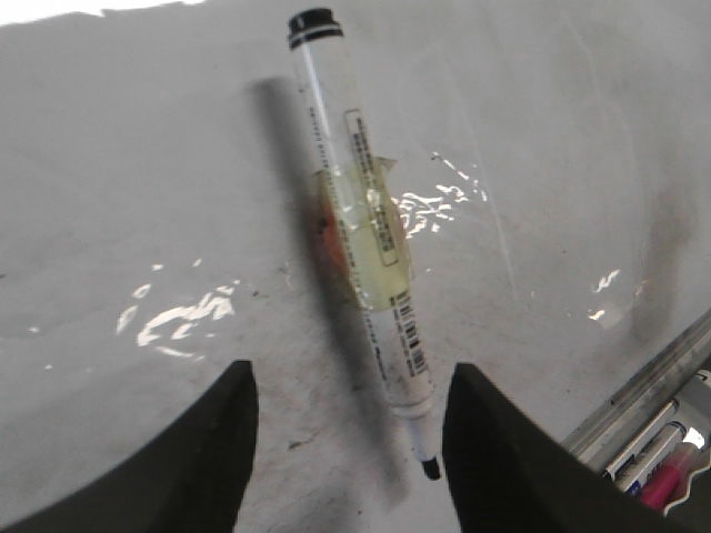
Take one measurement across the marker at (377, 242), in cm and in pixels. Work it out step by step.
Physical size ≈ 1.8 cm
Edges: (343, 252), (403, 235)
Size in the image = √((403 − 343)² + (252 − 235)²) = 62 px
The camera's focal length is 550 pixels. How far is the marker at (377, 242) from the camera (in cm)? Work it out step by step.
Depth = focal length × physical size ÷ size in the image = 550 × 1.8 ÷ 62 = 16.0 cm
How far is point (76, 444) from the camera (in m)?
0.13
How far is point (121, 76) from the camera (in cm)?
14.3
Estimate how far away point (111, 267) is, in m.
0.14
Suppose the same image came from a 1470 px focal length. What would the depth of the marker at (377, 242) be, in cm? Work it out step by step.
Depth = focal length × physical size ÷ size in the image = 1470 × 1.8 ÷ 62 = 42.7 cm
